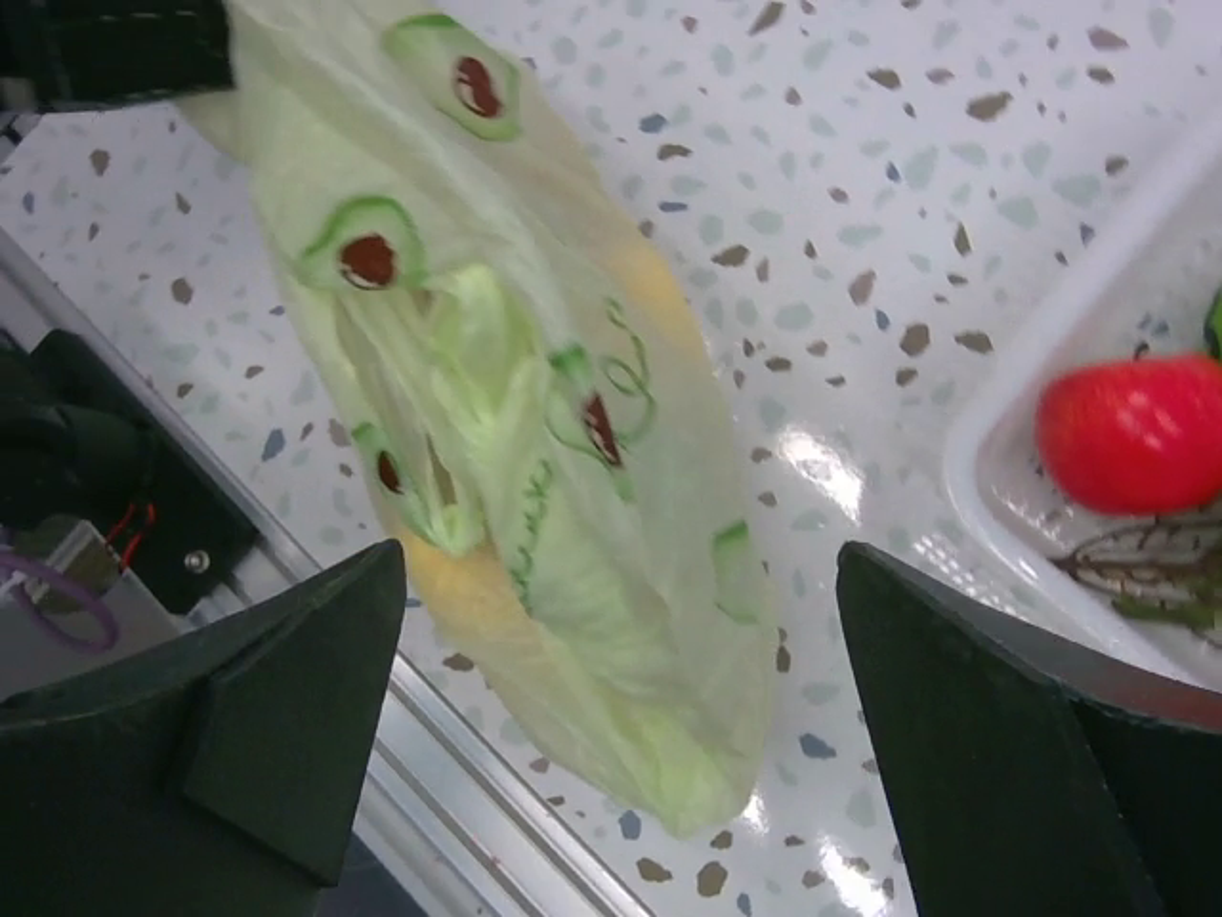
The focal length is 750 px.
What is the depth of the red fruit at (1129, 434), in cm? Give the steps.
Real size ≈ 6.4 cm
Opposite edges: (1129, 362), (1129, 512)
Size in pixels = 512 - 362 = 150 px
Distance = focal length × real size / size in pixels = 750 × 6.4 / 150 = 32.0 cm
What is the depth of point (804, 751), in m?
0.390
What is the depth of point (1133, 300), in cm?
38.6
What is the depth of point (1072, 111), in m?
0.404
